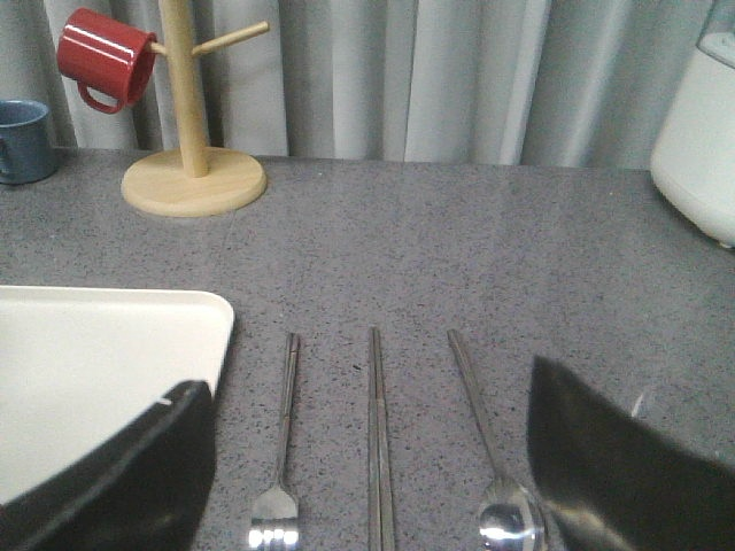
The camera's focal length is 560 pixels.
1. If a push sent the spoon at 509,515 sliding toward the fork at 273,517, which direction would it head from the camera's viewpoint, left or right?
left
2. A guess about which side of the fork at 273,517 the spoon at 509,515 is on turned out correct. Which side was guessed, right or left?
right
